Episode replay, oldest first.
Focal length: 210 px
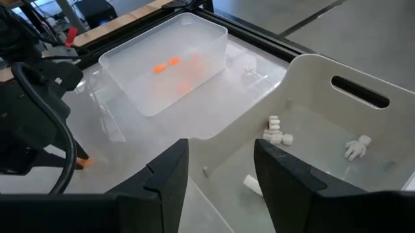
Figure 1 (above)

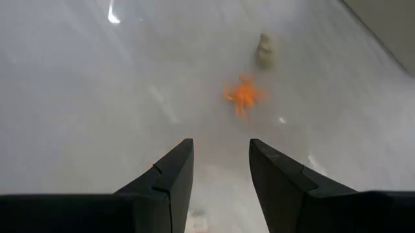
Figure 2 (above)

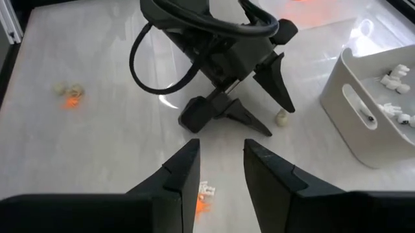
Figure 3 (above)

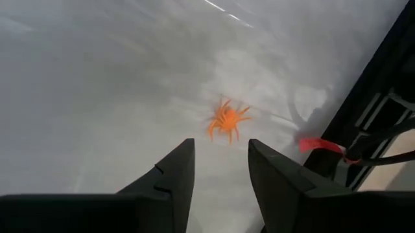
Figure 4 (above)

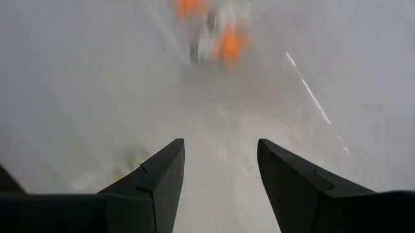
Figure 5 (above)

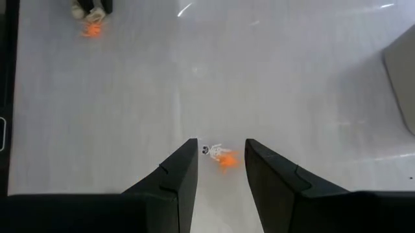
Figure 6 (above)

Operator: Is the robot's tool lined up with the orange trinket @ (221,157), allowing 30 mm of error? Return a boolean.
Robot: false
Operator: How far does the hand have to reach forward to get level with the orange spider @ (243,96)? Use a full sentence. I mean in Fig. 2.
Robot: The gripper's remaining advance to be level with the orange spider @ (243,96) is 62 mm.
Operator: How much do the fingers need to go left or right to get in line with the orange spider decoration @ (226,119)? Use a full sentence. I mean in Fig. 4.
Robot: To line the gripper up with the orange spider decoration @ (226,119), it needs to move 4 mm to the right.
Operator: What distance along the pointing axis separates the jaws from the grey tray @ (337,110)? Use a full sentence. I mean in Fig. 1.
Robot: For the fingertips to be even with the grey tray @ (337,110), the arm must advance 138 mm.
